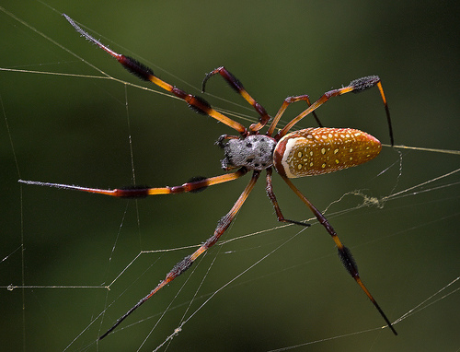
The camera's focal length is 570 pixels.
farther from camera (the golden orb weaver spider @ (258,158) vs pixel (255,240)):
Pixel (255,240)
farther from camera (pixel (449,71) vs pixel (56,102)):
Pixel (449,71)
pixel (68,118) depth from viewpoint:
116 mm
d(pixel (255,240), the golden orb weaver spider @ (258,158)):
29 mm
